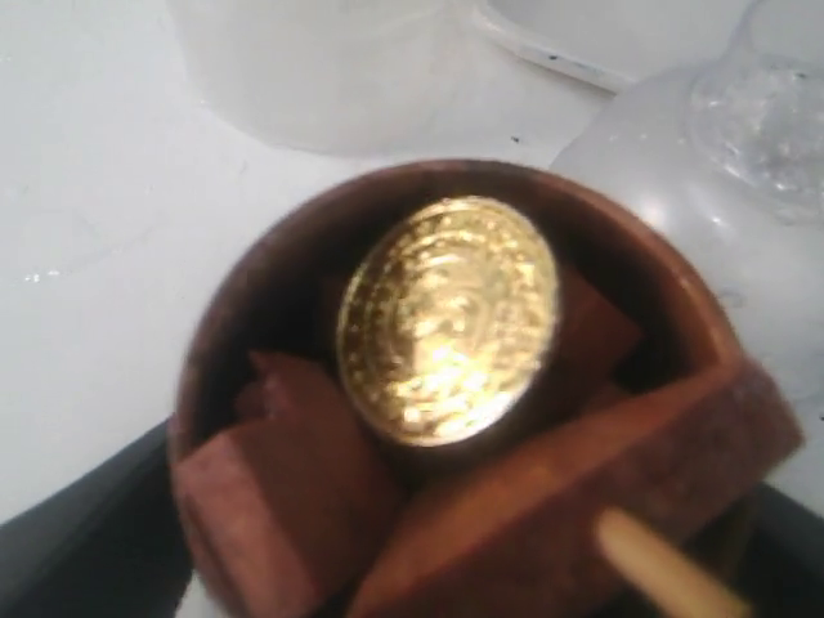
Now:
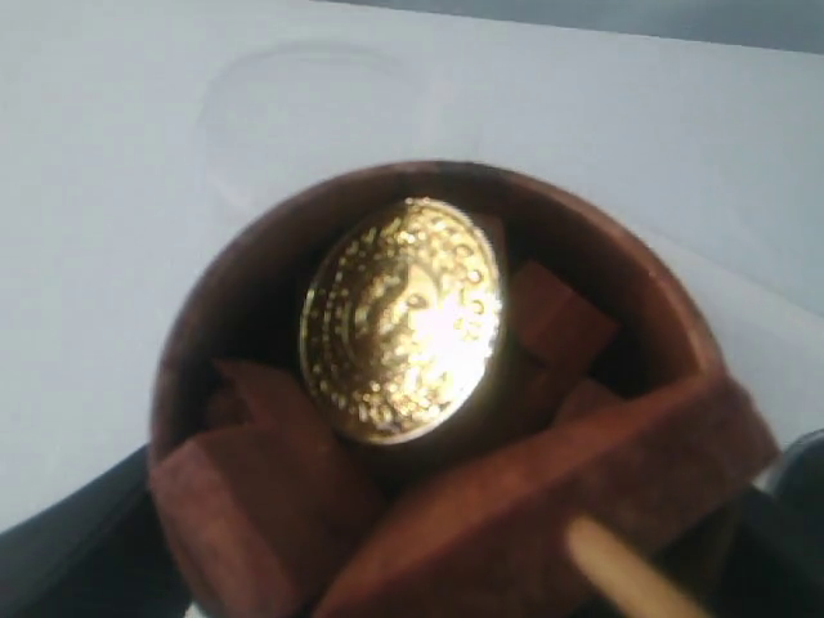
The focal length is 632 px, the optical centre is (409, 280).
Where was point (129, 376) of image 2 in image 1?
[53, 116]
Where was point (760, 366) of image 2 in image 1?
out of view
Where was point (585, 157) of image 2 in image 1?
out of view
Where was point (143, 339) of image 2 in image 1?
[71, 68]
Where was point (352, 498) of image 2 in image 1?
on the gripper
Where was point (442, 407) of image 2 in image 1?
moved
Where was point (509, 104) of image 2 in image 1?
out of view
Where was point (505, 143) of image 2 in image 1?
out of view
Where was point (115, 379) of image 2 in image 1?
[32, 121]
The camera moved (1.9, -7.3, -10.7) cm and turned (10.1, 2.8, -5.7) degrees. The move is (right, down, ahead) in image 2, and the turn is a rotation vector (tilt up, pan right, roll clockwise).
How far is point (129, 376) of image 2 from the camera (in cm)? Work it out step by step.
Match in image 1: (53, 116)
Lens distortion: small
Without the rotation = (53, 116) rotated by (-10.1, -2.8, 5.7) degrees = (37, 192)
Shift in y = 192 − 376 = -184 px
Pixels from centre = 192 − 280 = -88 px
Depth = (focal length × move down − pixels from centre × move ahead) / shift = (632 × (-7.3) − (-88) × (-10.7)) / (-184) = (-4613.6 − 941.6) / (-184) = -5555.2 / (-184) = 30.2 cm
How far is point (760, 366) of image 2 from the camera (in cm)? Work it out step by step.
Match in image 1: out of view, so can't triangulate
Depth ≈ 37.4 cm
